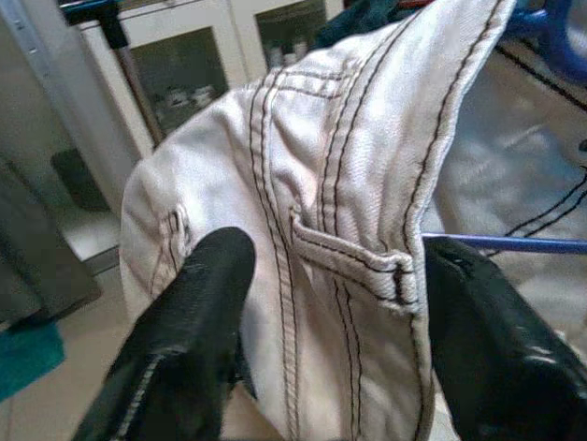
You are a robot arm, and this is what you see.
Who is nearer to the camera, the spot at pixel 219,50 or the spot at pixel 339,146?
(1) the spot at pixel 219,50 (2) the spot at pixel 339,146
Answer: 2
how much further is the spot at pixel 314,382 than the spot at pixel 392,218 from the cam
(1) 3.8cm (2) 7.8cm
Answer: 1
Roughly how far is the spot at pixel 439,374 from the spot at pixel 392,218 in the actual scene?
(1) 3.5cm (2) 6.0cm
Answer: 1
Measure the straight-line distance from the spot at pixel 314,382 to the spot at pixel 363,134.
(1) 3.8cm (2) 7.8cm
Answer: 2
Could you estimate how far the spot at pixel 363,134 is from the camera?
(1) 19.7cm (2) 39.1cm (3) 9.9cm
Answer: 3
